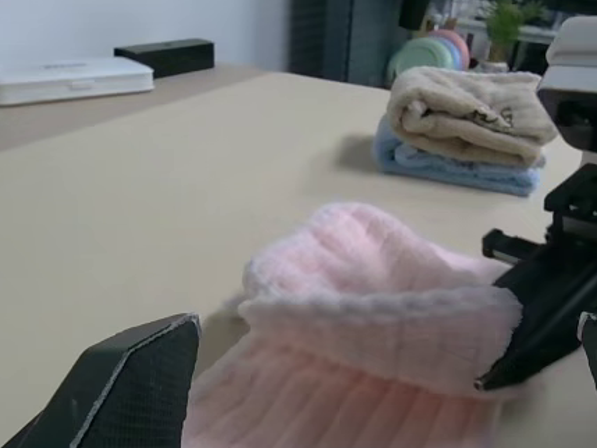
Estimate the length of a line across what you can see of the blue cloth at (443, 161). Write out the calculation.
Real size ≈ 15.2 cm
Edges: (375, 143), (536, 187)
Size in pixels = √((536 − 375)² + (187 − 143)²) = 167 px
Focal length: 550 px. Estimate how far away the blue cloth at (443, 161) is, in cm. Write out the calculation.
Depth = focal length × real size ÷ size in pixels = 550 × 15.2 ÷ 167 = 50.1 cm
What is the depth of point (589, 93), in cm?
17.8
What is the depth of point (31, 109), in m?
0.607
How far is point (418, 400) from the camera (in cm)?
23.3
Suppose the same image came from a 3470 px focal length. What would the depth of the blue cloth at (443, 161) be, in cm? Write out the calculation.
Depth = focal length × real size ÷ size in pixels = 3470 × 15.2 ÷ 167 = 315.8 cm
